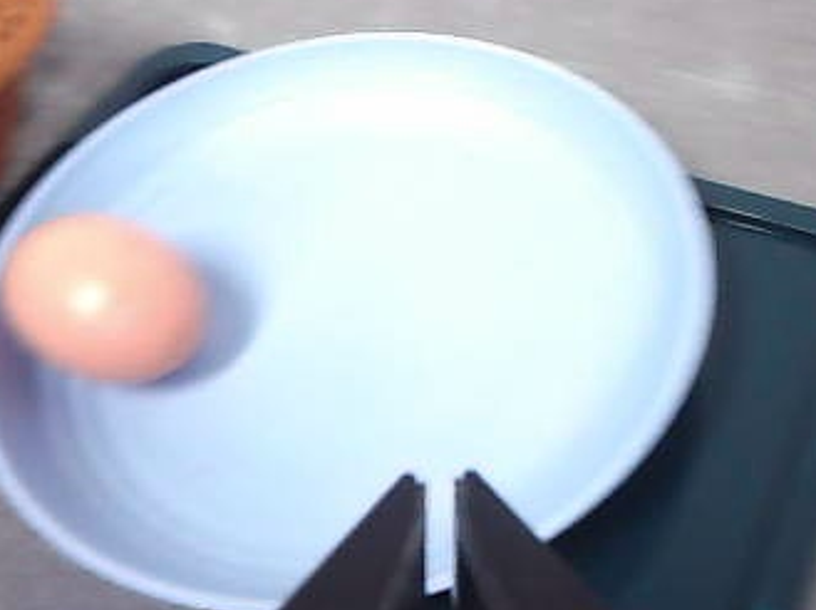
the black tray vs the plate nearer camera: black tray
the egg camera depth (centimetres): 29.1
the egg span across (centimetres): 5.4
